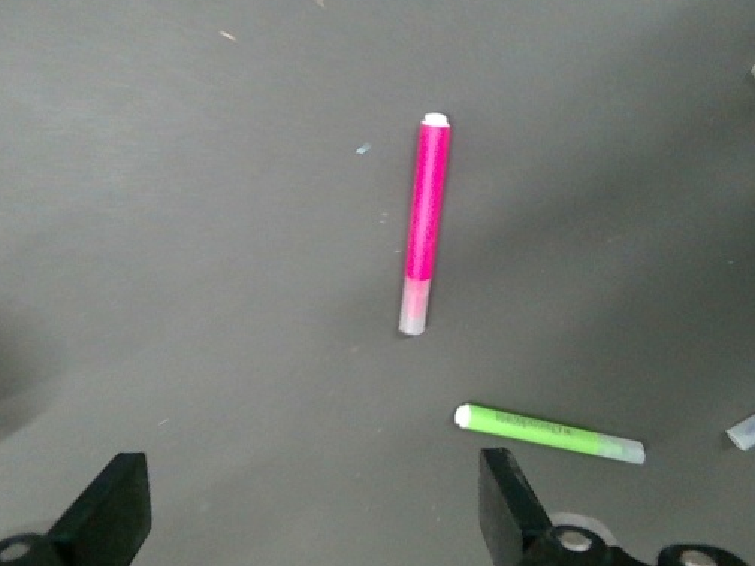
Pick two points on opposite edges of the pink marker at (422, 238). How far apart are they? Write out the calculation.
Actual span ≈ 13.6 cm
Endpoints: (412, 335), (436, 114)
Span in pixels = √((436 - 412)² + (335 - 114)²) = 222 px
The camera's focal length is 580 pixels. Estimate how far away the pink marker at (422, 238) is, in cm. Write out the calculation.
Depth = focal length · actual span / span in pixels = 580 · 13.6 / 222 = 35.5 cm
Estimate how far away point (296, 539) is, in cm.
41.0
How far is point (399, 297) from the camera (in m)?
0.37
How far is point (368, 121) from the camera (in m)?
0.34
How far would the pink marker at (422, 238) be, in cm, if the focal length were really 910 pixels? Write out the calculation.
Depth = focal length · actual span / span in pixels = 910 · 13.6 / 222 = 55.7 cm
